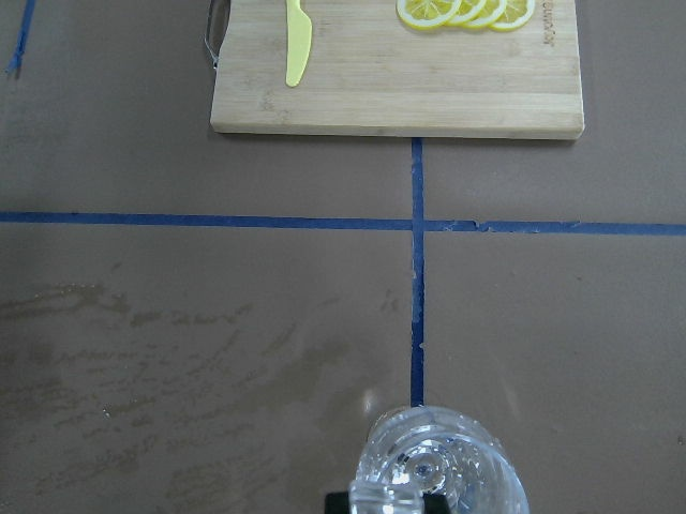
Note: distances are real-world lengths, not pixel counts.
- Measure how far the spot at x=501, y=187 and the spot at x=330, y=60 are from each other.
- Approx. 0.193 m
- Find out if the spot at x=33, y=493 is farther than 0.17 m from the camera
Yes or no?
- Yes
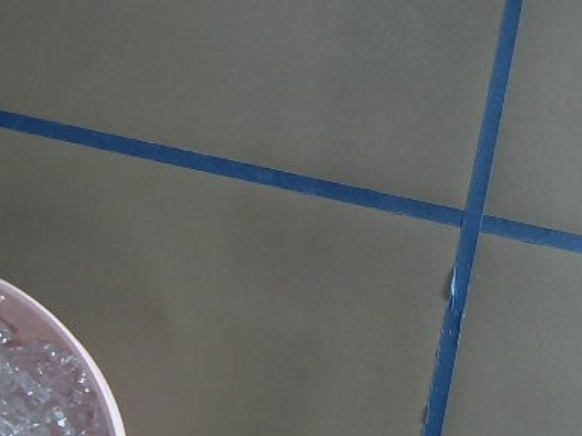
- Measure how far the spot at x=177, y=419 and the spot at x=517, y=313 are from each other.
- Approx. 0.195 m
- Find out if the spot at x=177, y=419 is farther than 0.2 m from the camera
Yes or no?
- Yes
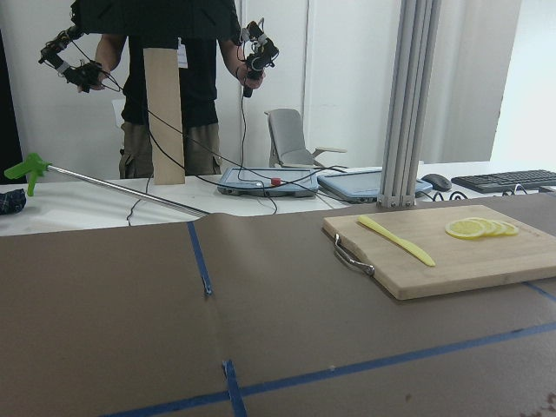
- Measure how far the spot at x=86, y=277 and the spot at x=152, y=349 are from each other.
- Approx. 0.181 m
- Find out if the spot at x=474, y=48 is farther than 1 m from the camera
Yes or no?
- Yes
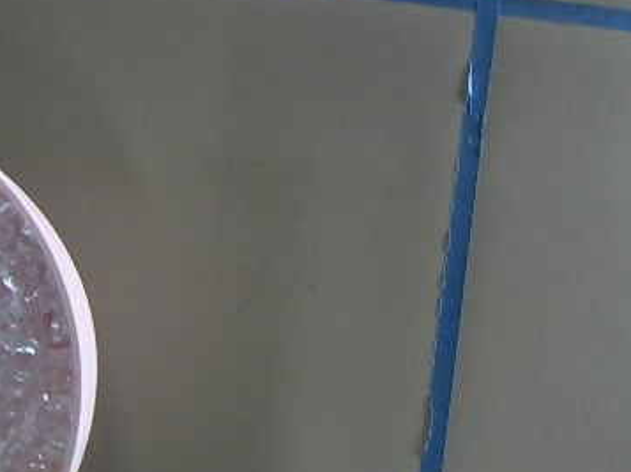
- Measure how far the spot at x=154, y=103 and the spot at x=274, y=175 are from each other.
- Approx. 0.064 m
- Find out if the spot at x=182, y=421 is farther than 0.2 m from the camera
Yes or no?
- Yes
